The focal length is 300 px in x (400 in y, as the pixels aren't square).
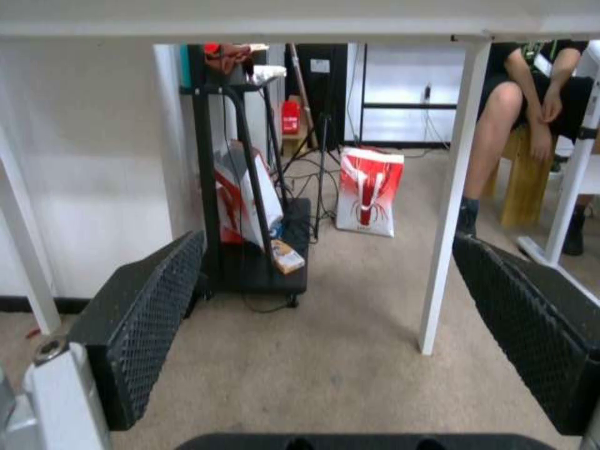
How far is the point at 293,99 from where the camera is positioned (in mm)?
2747

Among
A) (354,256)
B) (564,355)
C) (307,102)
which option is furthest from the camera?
(307,102)

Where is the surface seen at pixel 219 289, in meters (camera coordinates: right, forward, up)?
(-0.292, 1.079, -0.173)

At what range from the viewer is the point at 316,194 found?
1.899m

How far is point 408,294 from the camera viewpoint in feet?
3.771

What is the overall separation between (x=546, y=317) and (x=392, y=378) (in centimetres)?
85.4

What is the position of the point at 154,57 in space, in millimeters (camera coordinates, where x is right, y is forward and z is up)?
(-396, 809, 338)

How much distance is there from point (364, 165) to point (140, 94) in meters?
0.972

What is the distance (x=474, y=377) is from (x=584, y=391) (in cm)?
93.1

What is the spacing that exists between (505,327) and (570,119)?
5.815 feet

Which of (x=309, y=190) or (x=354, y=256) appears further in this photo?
(x=309, y=190)

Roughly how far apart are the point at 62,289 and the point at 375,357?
1065 millimetres

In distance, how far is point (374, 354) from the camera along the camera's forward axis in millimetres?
922

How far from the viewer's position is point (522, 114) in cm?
143.3

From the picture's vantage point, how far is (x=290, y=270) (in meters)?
1.115

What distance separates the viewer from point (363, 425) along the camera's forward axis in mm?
737

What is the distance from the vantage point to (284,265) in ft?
3.677

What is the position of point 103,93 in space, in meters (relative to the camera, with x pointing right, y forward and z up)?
(-0.541, 0.818, 0.270)

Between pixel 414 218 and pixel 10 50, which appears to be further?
pixel 414 218

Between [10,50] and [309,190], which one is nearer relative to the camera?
[10,50]

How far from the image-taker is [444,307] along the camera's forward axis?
1.080 meters

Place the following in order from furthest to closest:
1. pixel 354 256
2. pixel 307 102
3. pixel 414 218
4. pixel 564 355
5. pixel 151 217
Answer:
1. pixel 307 102
2. pixel 414 218
3. pixel 354 256
4. pixel 151 217
5. pixel 564 355

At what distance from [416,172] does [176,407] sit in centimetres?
204.2
